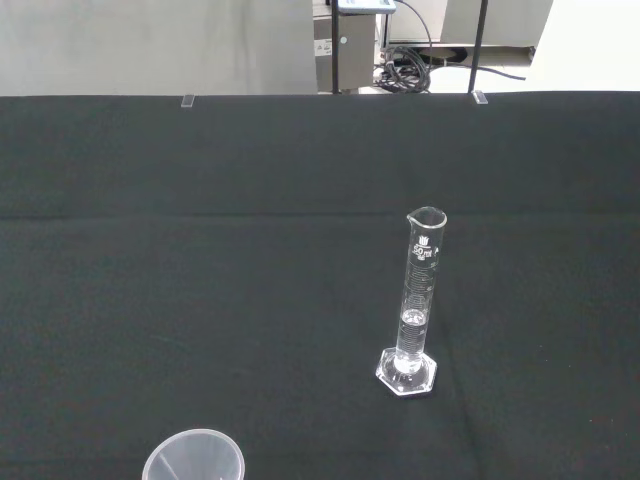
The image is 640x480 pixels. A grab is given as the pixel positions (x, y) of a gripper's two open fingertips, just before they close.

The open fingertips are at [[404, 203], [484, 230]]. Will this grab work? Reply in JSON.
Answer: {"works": false, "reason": "misses"}

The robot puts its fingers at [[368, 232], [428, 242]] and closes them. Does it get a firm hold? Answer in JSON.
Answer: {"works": false, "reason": "finger_hits_object"}

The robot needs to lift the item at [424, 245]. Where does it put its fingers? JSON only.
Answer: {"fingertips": [[392, 240], [454, 249]]}

